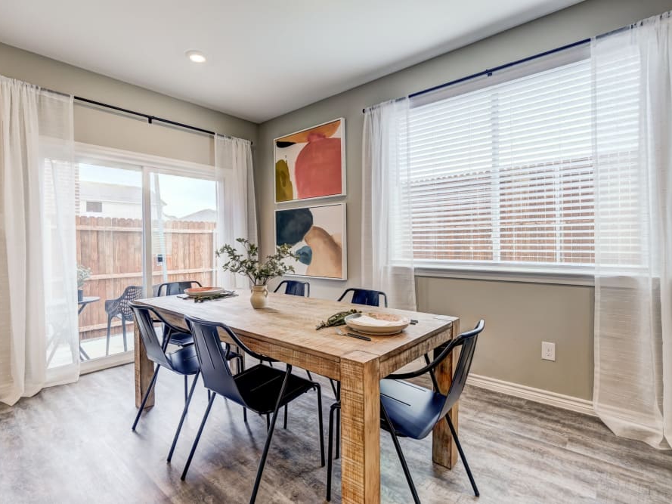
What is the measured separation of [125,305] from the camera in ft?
10.8

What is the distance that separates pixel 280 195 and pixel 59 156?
2.12 metres

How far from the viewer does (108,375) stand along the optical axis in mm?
2984

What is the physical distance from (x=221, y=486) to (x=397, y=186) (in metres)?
2.49

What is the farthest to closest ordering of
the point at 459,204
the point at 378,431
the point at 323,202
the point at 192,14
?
the point at 323,202, the point at 459,204, the point at 192,14, the point at 378,431

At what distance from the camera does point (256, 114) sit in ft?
13.5

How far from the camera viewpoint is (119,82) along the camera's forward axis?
317cm

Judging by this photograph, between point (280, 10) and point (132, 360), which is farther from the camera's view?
point (132, 360)

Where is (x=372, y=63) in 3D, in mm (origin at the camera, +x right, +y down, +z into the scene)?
(306, -1622, 3057)

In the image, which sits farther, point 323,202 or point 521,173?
point 323,202

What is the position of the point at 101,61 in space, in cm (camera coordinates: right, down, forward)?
(-195, -158, 284)

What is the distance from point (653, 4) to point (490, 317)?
214 centimetres

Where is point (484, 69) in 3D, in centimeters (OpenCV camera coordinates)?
(113, -139, 274)

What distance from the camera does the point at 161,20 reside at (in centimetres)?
235

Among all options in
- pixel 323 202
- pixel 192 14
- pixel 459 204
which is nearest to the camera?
pixel 192 14

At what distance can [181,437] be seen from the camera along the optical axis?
2023mm

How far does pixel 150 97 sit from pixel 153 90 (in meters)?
0.08

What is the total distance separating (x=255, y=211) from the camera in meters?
4.36

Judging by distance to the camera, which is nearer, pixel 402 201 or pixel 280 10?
pixel 280 10

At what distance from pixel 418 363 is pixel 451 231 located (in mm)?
1180

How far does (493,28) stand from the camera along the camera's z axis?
8.55 feet

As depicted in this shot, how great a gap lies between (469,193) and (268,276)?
1751 mm

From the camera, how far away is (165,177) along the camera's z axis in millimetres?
3596
